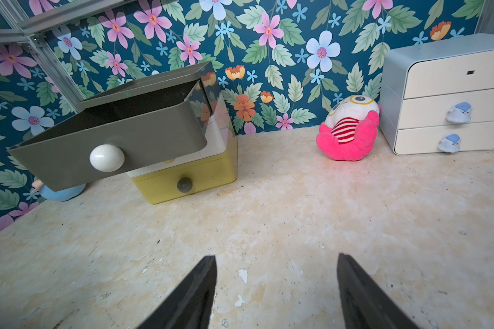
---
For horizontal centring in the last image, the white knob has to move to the right.
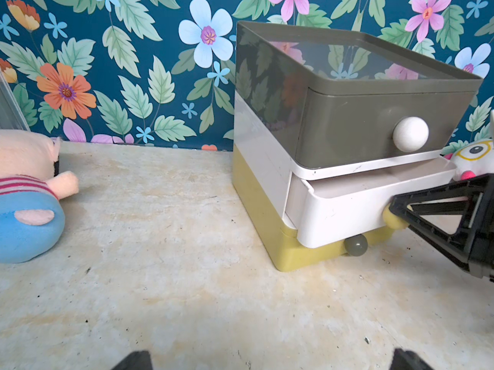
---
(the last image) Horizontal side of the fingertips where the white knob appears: right
